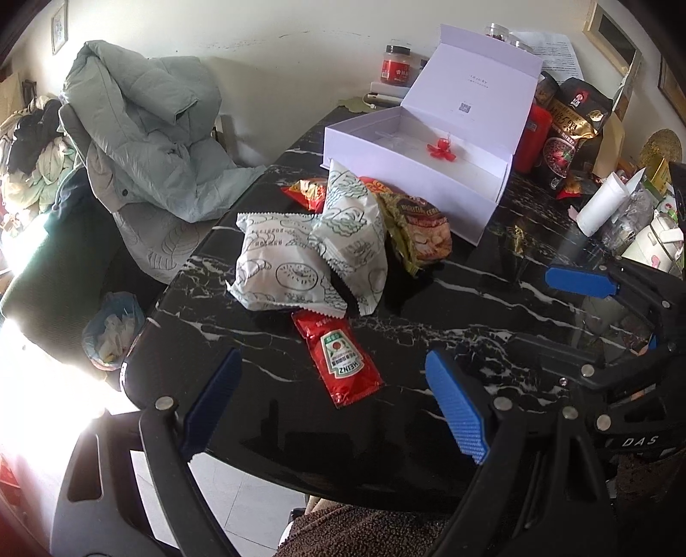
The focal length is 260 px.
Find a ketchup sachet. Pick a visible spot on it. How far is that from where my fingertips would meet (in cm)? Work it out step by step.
Where the fingertips would meet: at (334, 343), depth ≈ 13.1 cm
Ketchup sachet: at (348, 372), depth ≈ 16.6 cm
Forward = object depth - fingertip depth = 16.6 - 13.1 = 3.5 cm
Right of the fingertips ≈ 0.9 cm
Down from the fingertips ≈ 3.0 cm
Straight-line distance = √(forward² + right² + down²) = √(3.5² + 0.9² + 3.0²) = 4.7 cm
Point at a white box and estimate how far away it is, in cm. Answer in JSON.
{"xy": [475, 89], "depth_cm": 34.7}
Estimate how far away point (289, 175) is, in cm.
32.0
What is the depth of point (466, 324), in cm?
20.1
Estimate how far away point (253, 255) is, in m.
0.18
